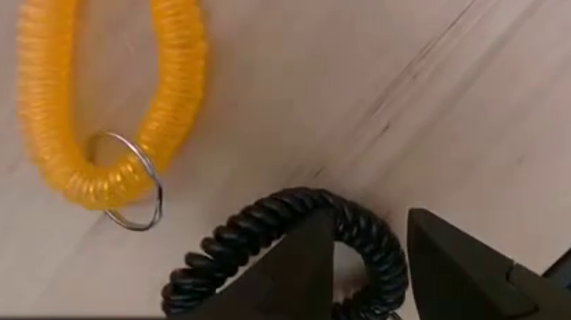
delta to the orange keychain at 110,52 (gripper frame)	2 inches left, 2 inches up, 0 inches back
